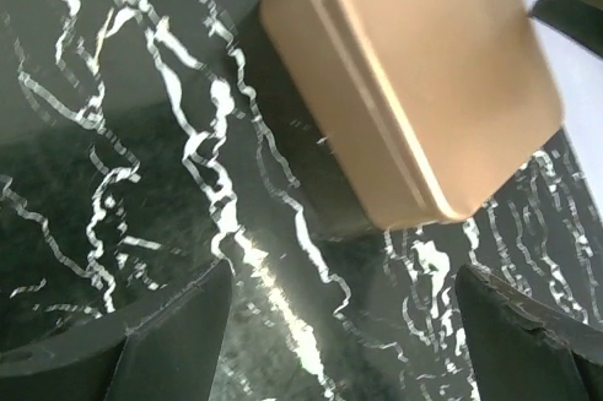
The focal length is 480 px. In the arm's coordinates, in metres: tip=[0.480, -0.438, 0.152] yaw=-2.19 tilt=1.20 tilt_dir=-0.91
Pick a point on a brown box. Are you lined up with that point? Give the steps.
Brown box: pixel (396, 25)
Where the gripper would land if lowered straight down: (193, 299)
Gap right in the image ≈ 0.077 m
Gap up in the image ≈ 0.158 m
Image right, in the arm's axes = (cos(yaw), sin(yaw)) = (cos(-2.19), sin(-2.19)) = (-0.580, -0.814)
Image up, in the arm's axes = (-sin(yaw), cos(yaw)) = (0.814, -0.580)
Move = gap right × image right + gap up × image up = 0.077 × (-0.580, -0.814) + 0.158 × (0.814, -0.580) = (0.084, -0.154) m
Target = tip + move = (0.480, -0.438) + (0.084, -0.154) = (0.564, -0.592) m
Distance to move = √(0.084² + (-0.154)²) = 0.175 m
Lined up (within 0.02 m)? 0.175 ≥ 0.02, so no
